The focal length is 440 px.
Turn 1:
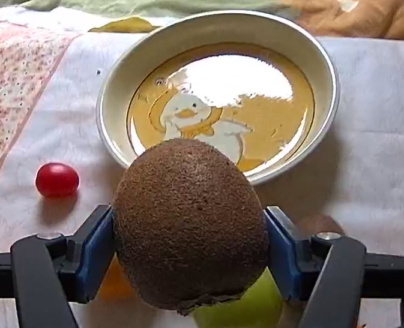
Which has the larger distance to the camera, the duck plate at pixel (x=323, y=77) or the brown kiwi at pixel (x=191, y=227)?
the duck plate
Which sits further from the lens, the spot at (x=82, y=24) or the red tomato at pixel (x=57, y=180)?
the spot at (x=82, y=24)
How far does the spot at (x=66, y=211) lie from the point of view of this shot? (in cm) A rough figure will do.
~36 cm
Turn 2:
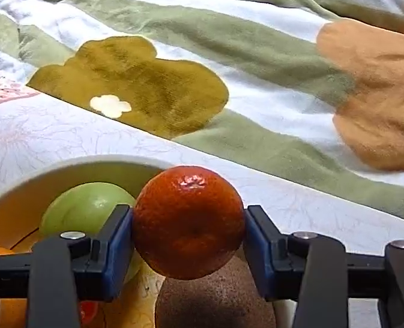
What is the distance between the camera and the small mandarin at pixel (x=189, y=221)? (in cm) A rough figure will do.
~13 cm
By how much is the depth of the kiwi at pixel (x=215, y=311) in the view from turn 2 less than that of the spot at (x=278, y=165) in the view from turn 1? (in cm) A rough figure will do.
16 cm
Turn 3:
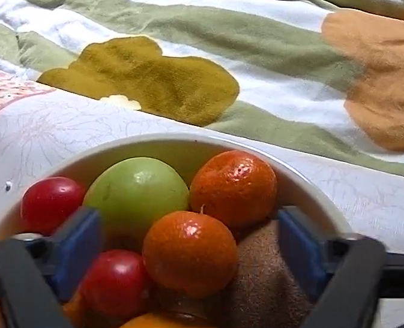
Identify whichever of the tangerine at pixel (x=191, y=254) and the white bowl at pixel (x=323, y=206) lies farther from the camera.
the white bowl
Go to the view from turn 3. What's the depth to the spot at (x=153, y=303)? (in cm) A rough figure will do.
~18 cm
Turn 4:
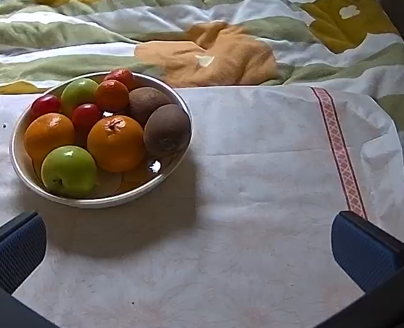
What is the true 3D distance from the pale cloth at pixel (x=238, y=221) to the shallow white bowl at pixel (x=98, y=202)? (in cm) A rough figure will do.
~14 cm
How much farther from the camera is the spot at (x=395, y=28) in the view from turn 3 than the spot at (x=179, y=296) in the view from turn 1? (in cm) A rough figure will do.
40 cm
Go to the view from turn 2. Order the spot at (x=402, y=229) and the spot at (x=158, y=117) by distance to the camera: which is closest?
the spot at (x=402, y=229)
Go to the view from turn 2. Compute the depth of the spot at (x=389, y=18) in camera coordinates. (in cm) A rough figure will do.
~54 cm
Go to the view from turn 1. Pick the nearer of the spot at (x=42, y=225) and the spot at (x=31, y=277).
the spot at (x=31, y=277)
